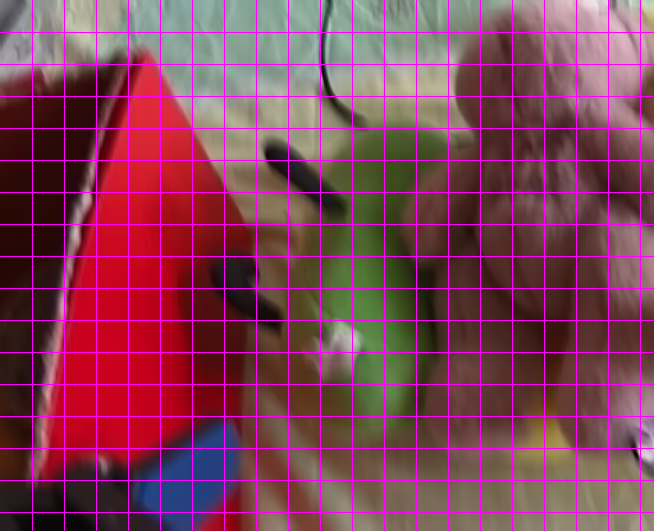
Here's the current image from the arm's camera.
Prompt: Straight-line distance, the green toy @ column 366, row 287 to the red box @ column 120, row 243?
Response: 8.1 centimetres.

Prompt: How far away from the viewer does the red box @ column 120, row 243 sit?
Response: 20.3 centimetres.

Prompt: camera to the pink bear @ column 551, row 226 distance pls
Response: 18.0 centimetres.

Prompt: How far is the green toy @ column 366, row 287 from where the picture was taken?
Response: 21.1 centimetres.

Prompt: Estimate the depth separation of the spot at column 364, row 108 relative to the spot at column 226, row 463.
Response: 22.6 centimetres.

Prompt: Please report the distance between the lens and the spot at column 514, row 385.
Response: 18.6 centimetres.

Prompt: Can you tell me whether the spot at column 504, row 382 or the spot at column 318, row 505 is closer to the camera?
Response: The spot at column 504, row 382.

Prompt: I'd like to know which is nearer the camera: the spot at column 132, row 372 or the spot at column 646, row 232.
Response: The spot at column 646, row 232.

